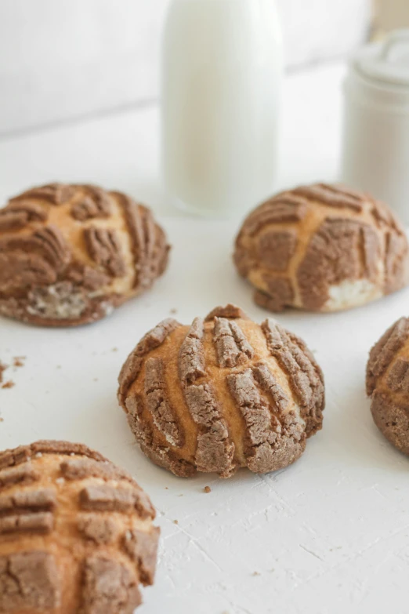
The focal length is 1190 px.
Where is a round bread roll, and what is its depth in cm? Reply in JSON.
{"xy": [222, 394], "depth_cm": 54.5}
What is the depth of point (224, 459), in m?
0.54
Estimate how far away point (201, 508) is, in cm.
53.8
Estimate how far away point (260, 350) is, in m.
0.56
